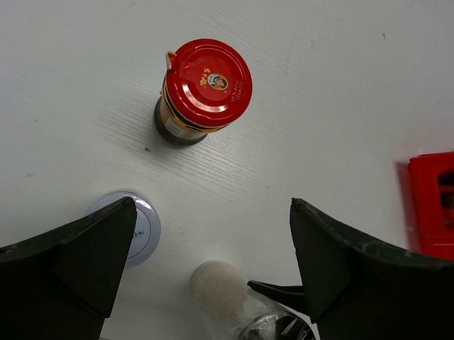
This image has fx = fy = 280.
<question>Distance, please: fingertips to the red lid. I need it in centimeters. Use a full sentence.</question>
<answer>Distance from the claw tips to the red lid is estimated at 10.1 centimetres.</answer>
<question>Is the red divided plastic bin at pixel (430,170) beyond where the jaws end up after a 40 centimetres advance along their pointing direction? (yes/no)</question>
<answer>no</answer>
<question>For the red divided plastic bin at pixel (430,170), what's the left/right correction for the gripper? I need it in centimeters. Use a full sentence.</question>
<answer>Measured sideways from the fingers, the position of the red divided plastic bin at pixel (430,170) is 30.7 centimetres to the right.</answer>
